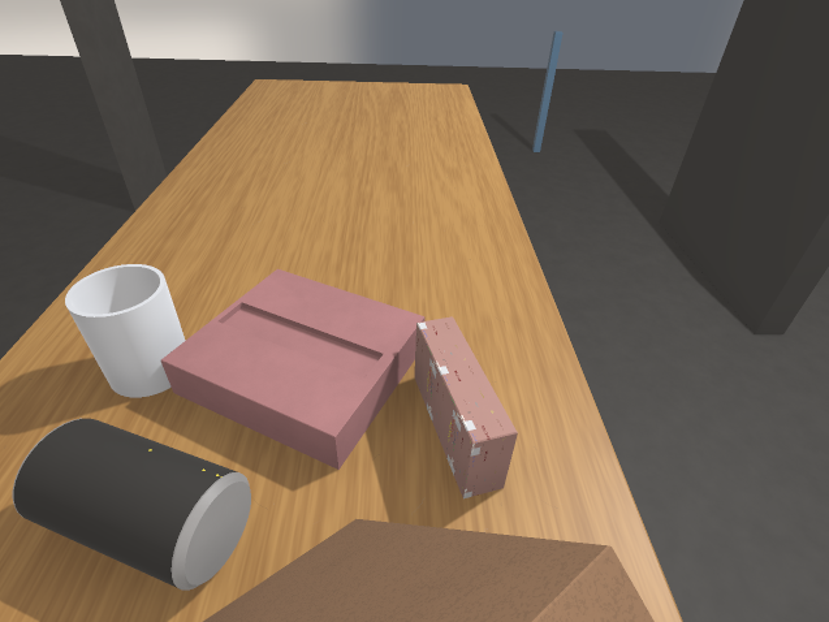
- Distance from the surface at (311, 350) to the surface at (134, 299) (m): 0.161
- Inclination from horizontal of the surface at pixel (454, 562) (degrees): 54
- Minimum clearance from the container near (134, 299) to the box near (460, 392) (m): 0.198
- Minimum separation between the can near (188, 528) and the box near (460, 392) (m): 0.137
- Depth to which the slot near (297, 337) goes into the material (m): 0.006
